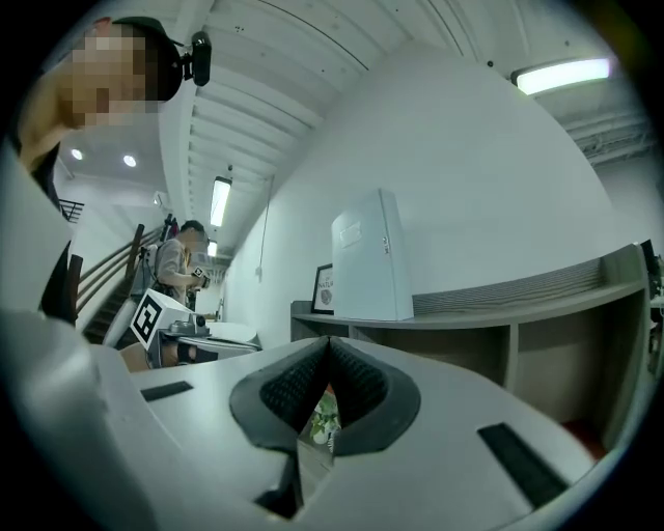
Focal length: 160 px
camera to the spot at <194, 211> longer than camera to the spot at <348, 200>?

Yes.

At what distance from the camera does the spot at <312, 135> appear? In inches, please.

43.4

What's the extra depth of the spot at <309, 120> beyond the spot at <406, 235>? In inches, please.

22.7

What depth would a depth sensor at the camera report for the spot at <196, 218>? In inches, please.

94.9

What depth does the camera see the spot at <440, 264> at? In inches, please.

13.3

